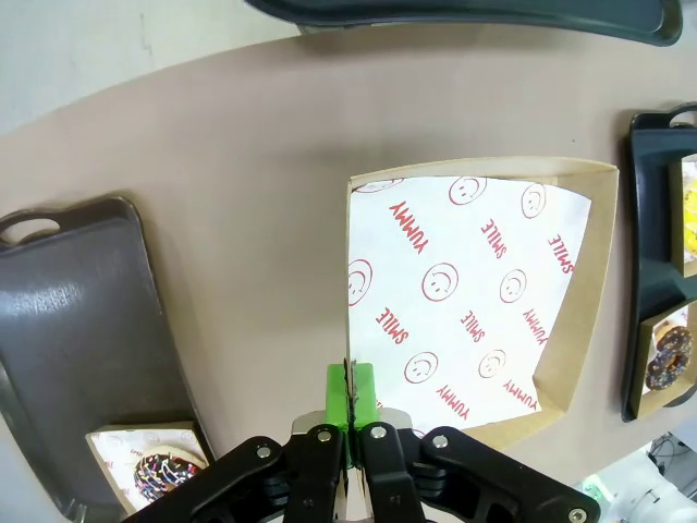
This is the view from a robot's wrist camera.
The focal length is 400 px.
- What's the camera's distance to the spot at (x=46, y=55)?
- Around 279mm
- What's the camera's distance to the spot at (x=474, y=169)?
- Around 141mm
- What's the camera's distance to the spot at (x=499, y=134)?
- Around 331mm
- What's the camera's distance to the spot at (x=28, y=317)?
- Around 321mm
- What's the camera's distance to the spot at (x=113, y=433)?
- Around 329mm
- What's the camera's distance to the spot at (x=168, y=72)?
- Around 292mm
